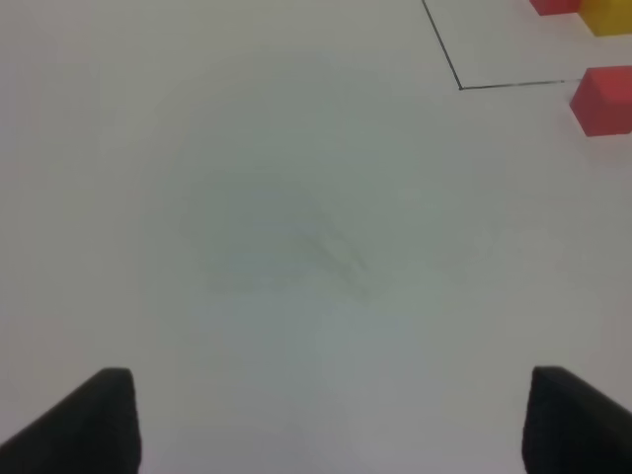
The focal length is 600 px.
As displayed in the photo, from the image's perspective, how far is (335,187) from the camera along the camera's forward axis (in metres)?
0.46

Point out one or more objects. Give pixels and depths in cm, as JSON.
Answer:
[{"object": "loose red cube", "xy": [602, 98], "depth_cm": 49.4}]

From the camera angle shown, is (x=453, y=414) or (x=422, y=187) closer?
(x=453, y=414)

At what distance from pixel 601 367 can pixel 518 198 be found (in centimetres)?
14.1

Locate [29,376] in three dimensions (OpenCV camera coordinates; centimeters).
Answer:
(-17.0, 7.9, 35.2)

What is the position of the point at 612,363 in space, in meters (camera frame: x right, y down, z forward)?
(0.188, 0.080, 0.391)

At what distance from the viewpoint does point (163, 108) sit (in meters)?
0.49

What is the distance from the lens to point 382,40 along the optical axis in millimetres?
567

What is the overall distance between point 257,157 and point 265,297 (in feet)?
0.41

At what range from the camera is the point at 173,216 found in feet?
1.40

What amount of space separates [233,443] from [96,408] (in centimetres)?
25.0

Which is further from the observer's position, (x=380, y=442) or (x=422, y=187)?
(x=422, y=187)

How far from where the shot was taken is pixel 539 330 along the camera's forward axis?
401 mm

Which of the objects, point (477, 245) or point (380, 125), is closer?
point (477, 245)

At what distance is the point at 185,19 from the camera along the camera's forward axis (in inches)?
21.95

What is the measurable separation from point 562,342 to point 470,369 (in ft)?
0.23

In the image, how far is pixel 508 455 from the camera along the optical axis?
0.35 m

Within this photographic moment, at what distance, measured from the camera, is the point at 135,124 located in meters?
0.48
